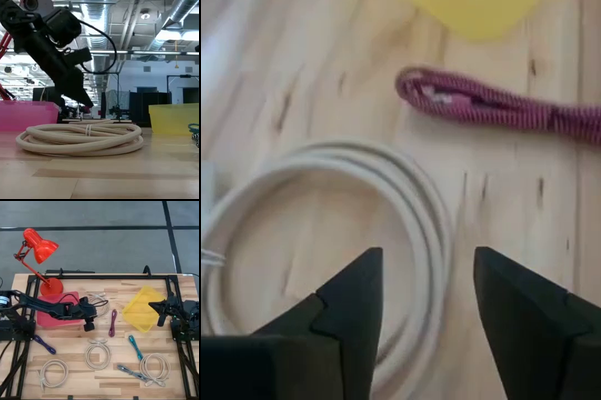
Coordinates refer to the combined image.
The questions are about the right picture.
Is the gap between the fingertips and the coil @ (422, 217) smaller than 10 centimeters? True or false?
True.
